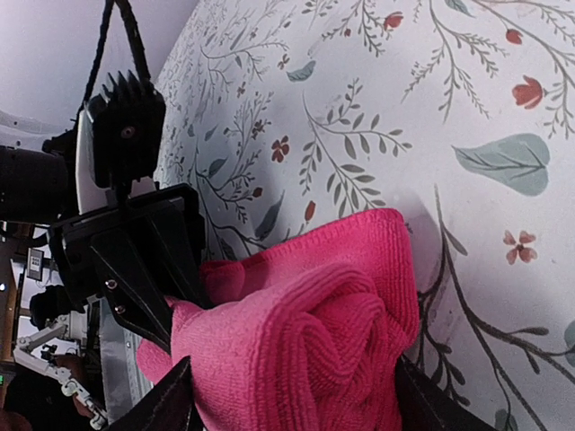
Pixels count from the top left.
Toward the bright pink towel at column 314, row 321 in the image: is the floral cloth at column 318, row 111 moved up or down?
down

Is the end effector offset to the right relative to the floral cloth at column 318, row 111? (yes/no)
no

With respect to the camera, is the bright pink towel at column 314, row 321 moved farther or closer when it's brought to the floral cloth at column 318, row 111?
farther

